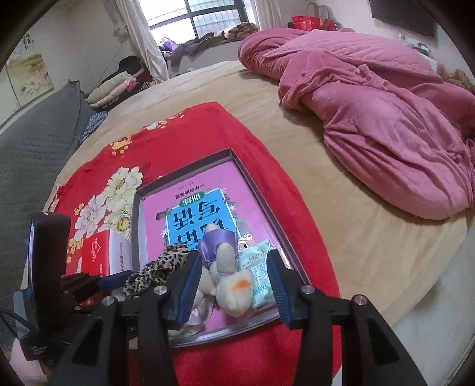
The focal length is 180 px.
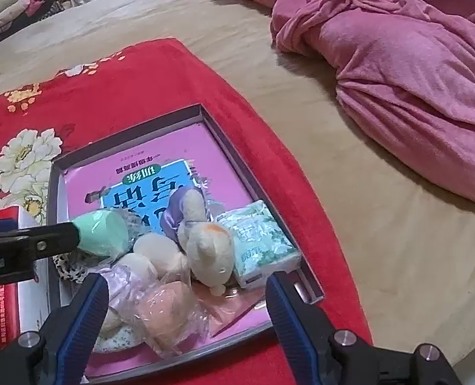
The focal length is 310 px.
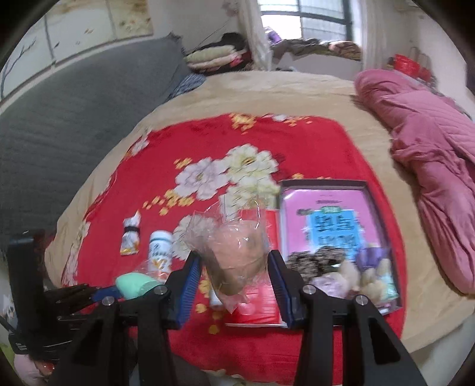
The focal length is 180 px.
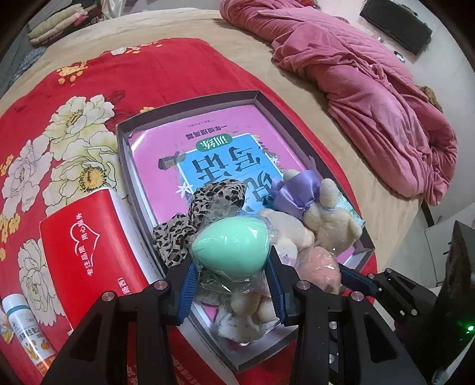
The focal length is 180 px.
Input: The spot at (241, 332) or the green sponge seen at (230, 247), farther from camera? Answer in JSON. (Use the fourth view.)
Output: {"result": "spot at (241, 332)"}
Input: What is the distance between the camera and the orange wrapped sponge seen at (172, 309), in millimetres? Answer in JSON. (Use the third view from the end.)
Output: {"result_mm": 199}
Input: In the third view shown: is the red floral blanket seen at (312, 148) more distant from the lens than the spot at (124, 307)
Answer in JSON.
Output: {"result": true}
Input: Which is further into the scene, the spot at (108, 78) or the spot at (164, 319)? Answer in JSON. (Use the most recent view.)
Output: {"result": "spot at (108, 78)"}
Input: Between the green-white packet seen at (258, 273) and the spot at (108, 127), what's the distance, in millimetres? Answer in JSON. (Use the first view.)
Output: {"result_mm": 1224}
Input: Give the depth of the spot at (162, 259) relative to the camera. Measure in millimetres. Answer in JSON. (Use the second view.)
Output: {"result_mm": 241}
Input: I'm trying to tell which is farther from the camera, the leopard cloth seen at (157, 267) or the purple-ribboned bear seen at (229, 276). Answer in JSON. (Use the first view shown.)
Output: {"result": "leopard cloth"}
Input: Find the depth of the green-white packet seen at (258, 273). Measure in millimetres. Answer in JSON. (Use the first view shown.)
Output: {"result_mm": 184}
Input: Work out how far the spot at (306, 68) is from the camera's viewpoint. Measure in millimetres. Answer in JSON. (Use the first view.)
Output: {"result_mm": 387}
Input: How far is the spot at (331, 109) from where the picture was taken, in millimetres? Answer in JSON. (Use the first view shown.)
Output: {"result_mm": 283}
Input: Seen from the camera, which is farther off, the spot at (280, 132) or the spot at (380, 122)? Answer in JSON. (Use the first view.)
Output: {"result": "spot at (280, 132)"}
